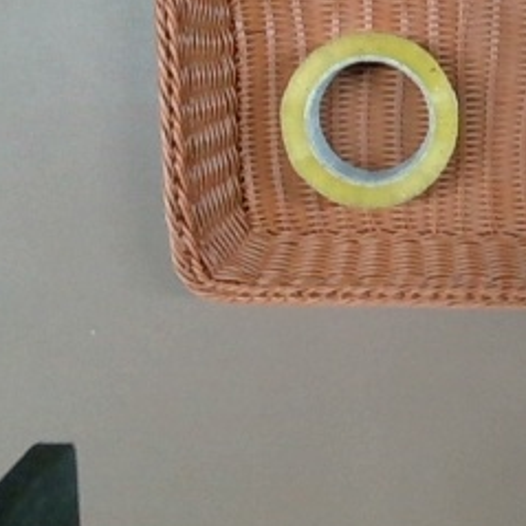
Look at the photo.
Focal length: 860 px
Q: Is the tape's width under 52 mm?
A. Yes
B. No
A: B. No
Q: Depth estimate for the tape, please.
A. 1037 mm
B. 550 mm
A: B. 550 mm
